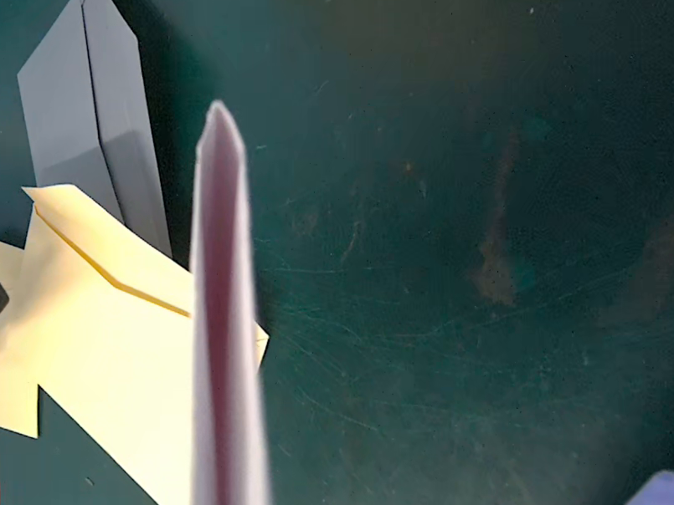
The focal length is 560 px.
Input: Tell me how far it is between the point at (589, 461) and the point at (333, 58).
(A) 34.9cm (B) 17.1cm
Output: (B)
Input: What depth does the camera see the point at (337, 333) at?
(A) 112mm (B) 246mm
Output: (B)
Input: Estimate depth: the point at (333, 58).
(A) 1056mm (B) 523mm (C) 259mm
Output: (C)
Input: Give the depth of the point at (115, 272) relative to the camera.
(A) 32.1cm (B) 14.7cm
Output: (A)
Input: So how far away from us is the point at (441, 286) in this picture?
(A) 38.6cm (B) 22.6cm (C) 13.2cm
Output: (B)
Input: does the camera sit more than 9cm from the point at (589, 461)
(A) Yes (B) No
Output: (A)
